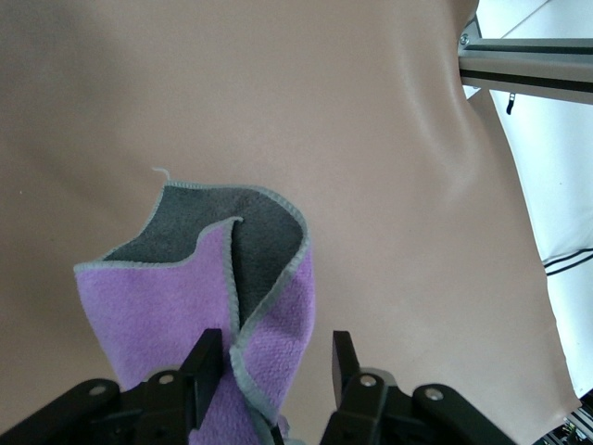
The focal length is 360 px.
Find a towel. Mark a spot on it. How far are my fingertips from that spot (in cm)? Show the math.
Where the fingertips would meet: pixel (276, 362), depth ≈ 16.4 cm
Towel: pixel (219, 259), depth ≈ 15.8 cm
Forward = object depth - fingertip depth = 15.8 - 16.4 = -0.6 cm
Right of the fingertips ≈ -2.5 cm
Down from the fingertips ≈ -4.8 cm
Straight-line distance = √(forward² + right² + down²) = √((-0.6)² + (-2.5)² + (-4.8)²) = 5.4 cm
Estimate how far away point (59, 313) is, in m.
0.388
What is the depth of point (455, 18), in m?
0.398
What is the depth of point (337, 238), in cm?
47.9
